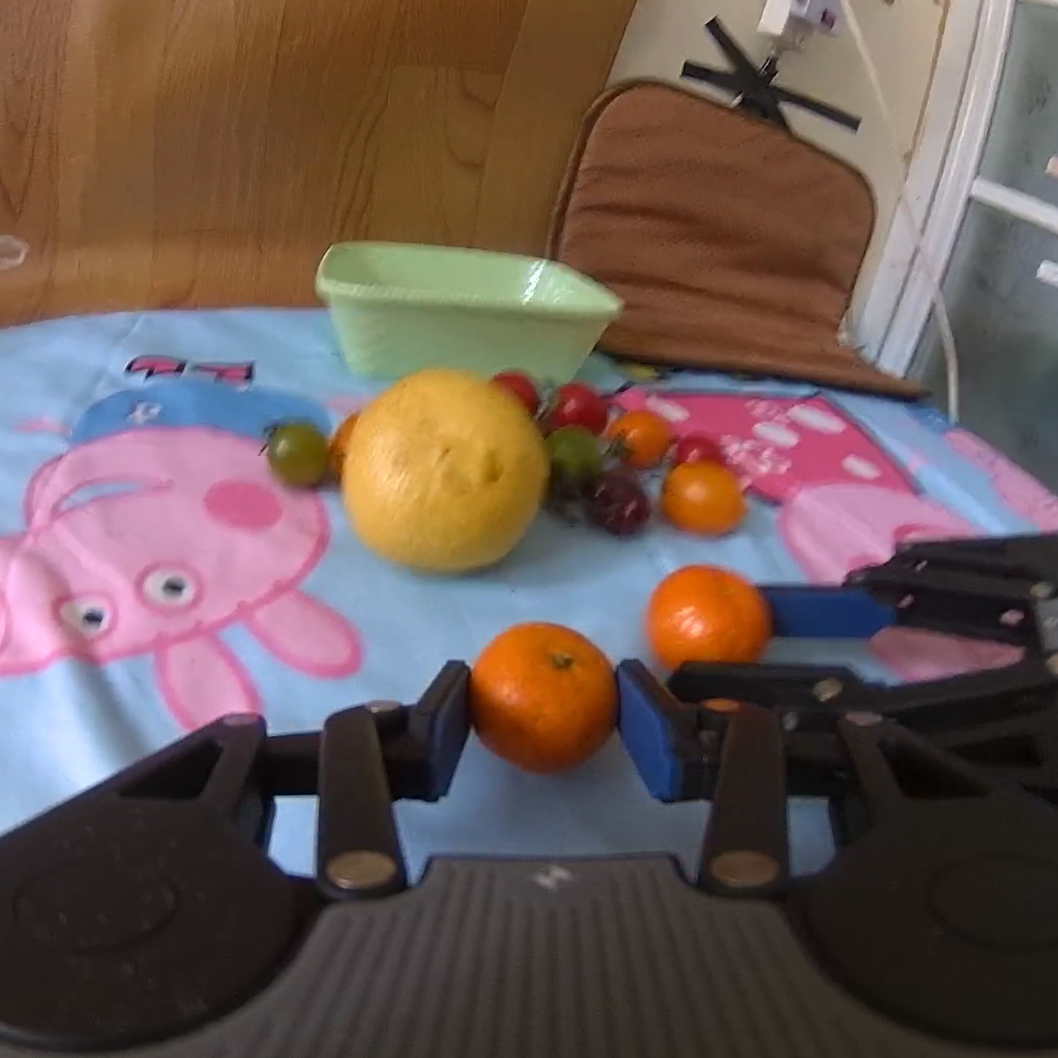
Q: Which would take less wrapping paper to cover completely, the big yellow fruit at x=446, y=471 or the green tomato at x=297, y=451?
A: The green tomato
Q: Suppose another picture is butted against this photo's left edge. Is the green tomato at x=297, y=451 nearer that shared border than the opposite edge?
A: Yes
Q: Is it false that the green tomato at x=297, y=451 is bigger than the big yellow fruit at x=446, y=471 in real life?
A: Yes
